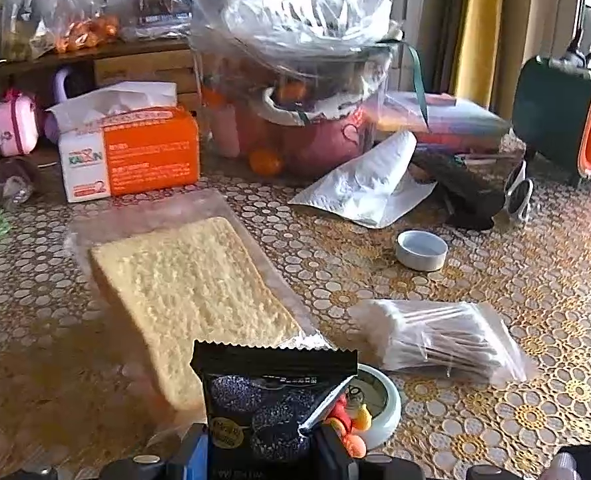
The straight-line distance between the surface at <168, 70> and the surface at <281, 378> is one hundred forty-nine centimetres.
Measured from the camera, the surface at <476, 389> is twenty-six centimetres away.
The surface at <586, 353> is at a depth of thirty centimetres.
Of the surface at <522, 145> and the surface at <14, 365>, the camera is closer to the surface at <14, 365>.
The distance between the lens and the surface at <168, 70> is one hundred forty-five centimetres.
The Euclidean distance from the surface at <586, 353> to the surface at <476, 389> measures ten centimetres.
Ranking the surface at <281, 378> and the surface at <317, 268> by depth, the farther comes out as the surface at <317, 268>.
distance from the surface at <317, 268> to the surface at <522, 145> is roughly forty-seven centimetres
